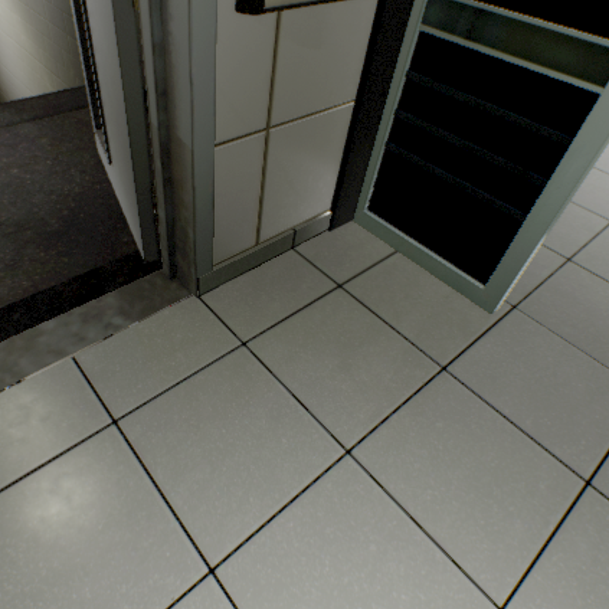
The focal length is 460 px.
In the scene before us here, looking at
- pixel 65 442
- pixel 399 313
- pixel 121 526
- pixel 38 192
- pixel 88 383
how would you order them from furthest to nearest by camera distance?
1. pixel 38 192
2. pixel 399 313
3. pixel 88 383
4. pixel 65 442
5. pixel 121 526

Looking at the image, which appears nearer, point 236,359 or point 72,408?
point 72,408

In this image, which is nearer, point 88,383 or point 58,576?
point 58,576

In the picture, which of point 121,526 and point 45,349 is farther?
point 45,349

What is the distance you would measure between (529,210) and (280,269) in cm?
92

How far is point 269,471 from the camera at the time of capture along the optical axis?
1.34m

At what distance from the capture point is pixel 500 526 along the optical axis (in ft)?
4.47

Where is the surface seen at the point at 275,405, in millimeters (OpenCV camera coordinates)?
(-100, 320, 1491)

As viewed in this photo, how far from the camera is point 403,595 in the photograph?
1.20 meters

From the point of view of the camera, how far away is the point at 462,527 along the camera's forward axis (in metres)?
1.34

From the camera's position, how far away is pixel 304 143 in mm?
1665

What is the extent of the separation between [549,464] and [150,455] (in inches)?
47.1

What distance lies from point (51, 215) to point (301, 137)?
1186 mm

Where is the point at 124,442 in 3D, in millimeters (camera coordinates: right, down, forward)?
(-533, 405, 1320)

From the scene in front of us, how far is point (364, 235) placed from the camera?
7.11ft

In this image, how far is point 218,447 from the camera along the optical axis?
1.36 m

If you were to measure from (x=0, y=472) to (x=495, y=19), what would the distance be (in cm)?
196

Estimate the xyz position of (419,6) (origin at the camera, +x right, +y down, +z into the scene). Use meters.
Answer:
(0.38, -1.00, 1.56)

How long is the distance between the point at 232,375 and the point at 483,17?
1380 mm

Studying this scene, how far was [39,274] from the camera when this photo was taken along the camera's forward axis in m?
1.70

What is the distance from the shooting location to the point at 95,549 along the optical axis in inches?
44.5

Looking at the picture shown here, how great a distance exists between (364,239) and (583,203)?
131cm

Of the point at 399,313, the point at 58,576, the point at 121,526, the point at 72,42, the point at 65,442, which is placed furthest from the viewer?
the point at 72,42
